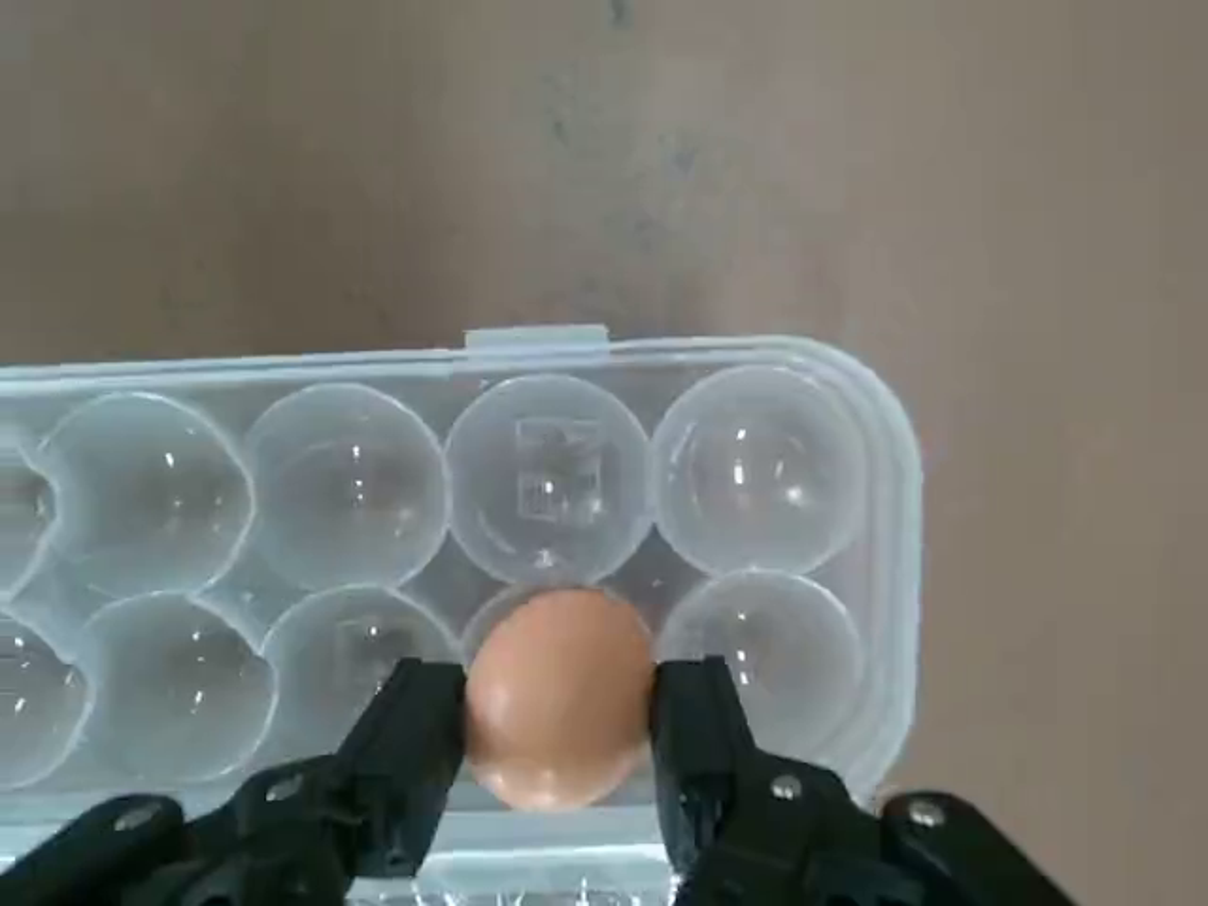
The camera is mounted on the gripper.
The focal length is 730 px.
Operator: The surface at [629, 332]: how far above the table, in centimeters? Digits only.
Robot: 0.0
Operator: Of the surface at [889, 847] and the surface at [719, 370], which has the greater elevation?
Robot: surface at [889, 847]
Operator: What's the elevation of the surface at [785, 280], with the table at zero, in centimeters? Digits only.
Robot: 0.0
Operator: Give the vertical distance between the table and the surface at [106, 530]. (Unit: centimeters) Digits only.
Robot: 2.0
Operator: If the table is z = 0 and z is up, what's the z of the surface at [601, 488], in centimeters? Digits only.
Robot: 1.9
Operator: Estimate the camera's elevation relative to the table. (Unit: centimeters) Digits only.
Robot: 19.2
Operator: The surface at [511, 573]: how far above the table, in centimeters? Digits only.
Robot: 2.3
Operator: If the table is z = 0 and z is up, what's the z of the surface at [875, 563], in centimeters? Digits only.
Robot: 3.1
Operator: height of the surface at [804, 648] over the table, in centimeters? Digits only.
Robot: 1.9
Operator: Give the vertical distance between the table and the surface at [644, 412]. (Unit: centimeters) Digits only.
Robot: 2.3
